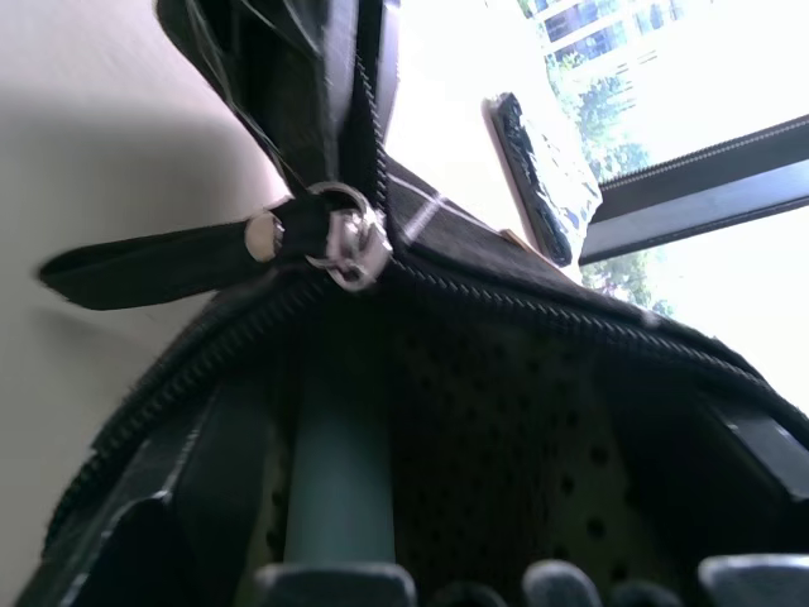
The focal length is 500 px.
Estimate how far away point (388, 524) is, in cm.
6.9
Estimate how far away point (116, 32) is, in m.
0.139
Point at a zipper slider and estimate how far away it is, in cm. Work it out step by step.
Pixel: (358, 245)
Edge pixels: (348, 290), (350, 187)
Size in the image = √((350 - 348)² + (290 - 187)²) = 103 px
Real size ≈ 1.5 cm
Depth = focal length × real size / size in the image = 500 × 1.5 / 103 = 7.3 cm
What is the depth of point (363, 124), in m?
0.081
